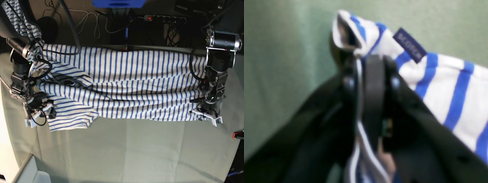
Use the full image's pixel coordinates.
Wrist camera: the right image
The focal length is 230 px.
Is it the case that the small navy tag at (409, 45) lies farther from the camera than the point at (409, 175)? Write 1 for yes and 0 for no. 1
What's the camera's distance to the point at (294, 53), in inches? Roughly 4.9 inches.
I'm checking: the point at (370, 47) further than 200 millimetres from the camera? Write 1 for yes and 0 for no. 0
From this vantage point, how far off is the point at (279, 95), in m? Roughly 0.120 metres.
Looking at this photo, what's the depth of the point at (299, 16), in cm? Roughly 12.8 centimetres.
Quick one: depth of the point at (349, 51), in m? Roughly 0.113 metres.
